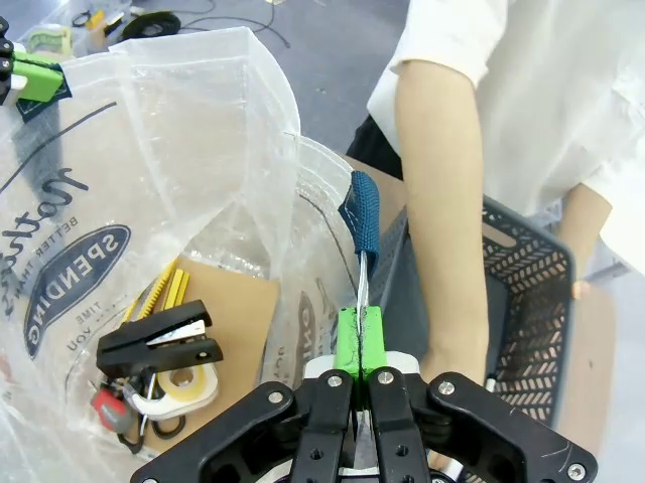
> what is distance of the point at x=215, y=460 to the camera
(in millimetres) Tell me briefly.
From the lens, the point at x=215, y=460 is about 79 millimetres away.
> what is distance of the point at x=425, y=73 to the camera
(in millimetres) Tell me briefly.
From the lens, the point at x=425, y=73 is about 298 millimetres away.
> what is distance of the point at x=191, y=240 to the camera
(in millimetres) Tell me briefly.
From the lens, the point at x=191, y=240 is about 388 millimetres away.
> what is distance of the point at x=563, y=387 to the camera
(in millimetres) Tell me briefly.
From the lens, the point at x=563, y=387 is about 376 millimetres away.
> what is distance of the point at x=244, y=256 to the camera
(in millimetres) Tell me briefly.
From the lens, the point at x=244, y=256 is about 399 millimetres away.
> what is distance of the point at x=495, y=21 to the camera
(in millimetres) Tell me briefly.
From the lens, the point at x=495, y=21 is about 301 millimetres away.
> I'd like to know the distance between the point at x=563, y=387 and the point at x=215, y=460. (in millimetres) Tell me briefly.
The point at x=215, y=460 lies at a distance from the point at x=563, y=387 of about 461 millimetres.
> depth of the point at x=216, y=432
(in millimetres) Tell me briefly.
The range from the camera to the point at x=216, y=432 is 85 millimetres.
